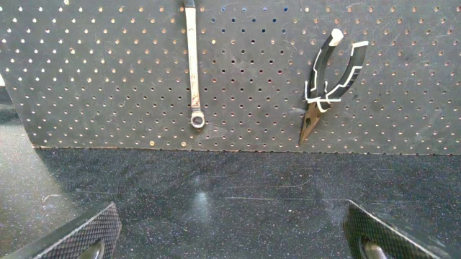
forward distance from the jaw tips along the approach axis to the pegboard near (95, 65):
25.2 centimeters
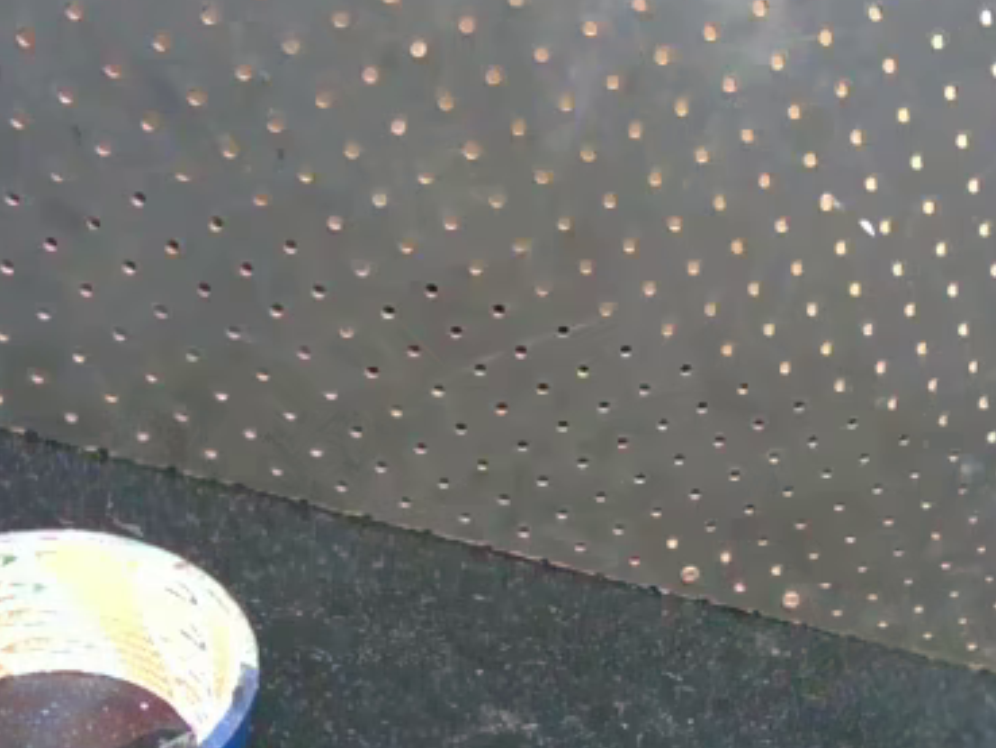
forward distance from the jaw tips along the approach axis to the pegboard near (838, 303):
25.9 centimeters
